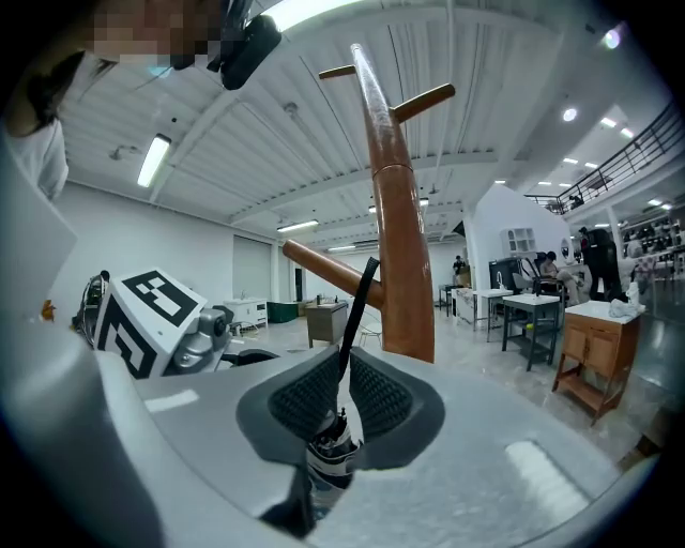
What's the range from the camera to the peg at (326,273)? 0.11 m
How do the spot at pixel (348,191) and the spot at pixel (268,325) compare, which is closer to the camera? The spot at pixel (348,191)
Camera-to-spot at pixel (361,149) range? 1.87 m
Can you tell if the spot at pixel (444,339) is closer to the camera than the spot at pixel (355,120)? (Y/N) N
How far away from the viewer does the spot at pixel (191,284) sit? 2.64 m
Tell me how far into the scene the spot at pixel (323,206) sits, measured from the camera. 3.47 m
